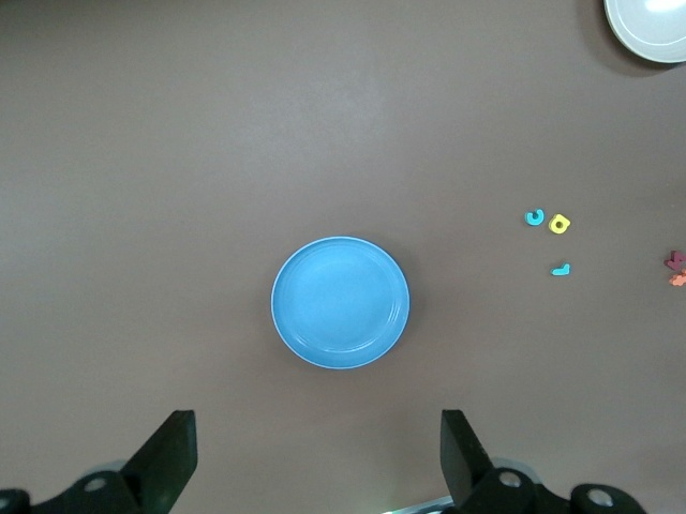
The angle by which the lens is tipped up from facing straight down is 10 deg.
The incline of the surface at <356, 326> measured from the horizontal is 3 deg.
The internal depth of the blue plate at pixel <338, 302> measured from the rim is 0.7 inches.
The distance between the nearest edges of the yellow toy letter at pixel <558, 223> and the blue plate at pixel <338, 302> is 8.8 inches.
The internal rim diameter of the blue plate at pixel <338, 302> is 7.3 inches.
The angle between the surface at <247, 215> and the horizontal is 0 deg.
